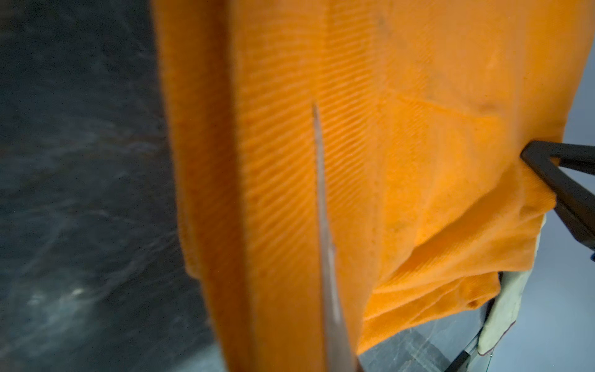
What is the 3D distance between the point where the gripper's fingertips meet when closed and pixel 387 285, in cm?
5.3

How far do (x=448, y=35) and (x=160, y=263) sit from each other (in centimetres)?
14.4

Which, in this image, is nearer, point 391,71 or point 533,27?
point 391,71

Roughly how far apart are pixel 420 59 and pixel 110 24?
0.103m

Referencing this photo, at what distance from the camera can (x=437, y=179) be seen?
0.375ft

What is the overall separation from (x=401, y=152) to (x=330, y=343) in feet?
0.248

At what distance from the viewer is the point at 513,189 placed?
153mm

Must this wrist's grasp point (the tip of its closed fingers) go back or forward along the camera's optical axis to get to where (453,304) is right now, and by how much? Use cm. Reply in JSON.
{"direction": "forward", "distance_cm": 8.6}

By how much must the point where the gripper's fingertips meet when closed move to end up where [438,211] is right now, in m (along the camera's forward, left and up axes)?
(0.032, -0.086, 0.034)

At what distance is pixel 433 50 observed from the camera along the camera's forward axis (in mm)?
89

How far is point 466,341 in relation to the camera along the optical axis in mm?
313

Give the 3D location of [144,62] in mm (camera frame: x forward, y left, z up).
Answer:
(57, 42, 31)

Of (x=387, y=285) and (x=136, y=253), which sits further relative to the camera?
(x=387, y=285)

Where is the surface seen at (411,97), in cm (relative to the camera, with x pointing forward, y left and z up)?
(8.8, -4.8, 3.4)

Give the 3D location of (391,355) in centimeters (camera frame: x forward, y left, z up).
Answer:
(18.4, -8.3, -14.3)

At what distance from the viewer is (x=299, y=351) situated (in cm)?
6.2

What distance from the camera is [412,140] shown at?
0.313ft

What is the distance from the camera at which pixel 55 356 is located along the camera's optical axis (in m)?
0.060

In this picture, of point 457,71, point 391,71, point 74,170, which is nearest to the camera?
point 74,170

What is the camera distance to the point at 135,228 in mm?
63

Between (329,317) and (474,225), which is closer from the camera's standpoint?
(329,317)

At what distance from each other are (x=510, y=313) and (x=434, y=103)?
1.588 ft

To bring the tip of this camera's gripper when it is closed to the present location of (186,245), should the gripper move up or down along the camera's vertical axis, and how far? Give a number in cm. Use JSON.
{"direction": "up", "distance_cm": 3.0}

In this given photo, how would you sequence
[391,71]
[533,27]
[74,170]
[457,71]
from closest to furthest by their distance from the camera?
1. [74,170]
2. [391,71]
3. [457,71]
4. [533,27]

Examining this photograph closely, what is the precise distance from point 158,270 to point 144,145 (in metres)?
0.039

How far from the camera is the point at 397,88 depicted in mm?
82

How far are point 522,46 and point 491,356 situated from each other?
600 millimetres
